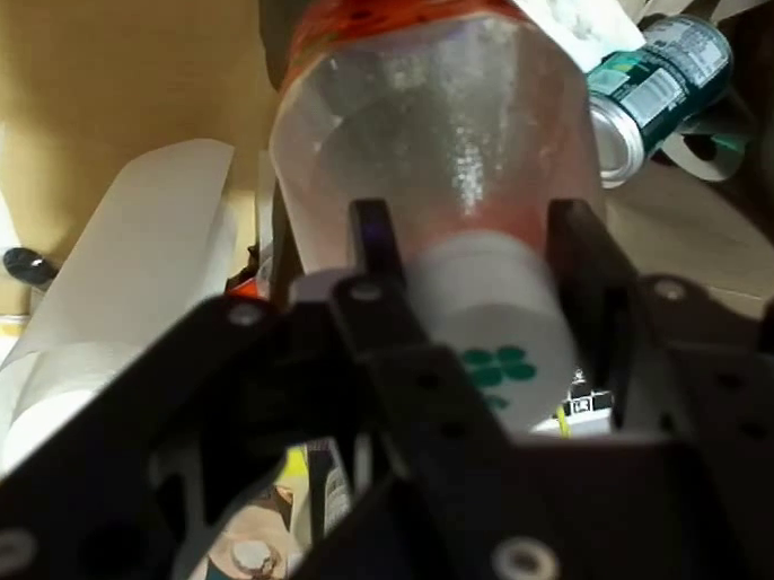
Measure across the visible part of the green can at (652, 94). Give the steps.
Real span ≈ 5.2 cm
Edge pixels: (615, 52), (679, 125)
Span in the image = sqrt((679 - 615)^2 + (125 - 52)^2) = 97 px
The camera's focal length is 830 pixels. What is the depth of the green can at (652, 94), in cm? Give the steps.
Depth = focal length * real span / span in the image = 830 * 5.2 / 97 = 44.5 cm
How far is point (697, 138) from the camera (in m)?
0.49
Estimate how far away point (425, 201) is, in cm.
17.1
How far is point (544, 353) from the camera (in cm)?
14.9
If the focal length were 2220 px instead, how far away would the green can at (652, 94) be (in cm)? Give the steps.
Depth = focal length * real span / span in the image = 2220 * 5.2 / 97 = 119.0 cm
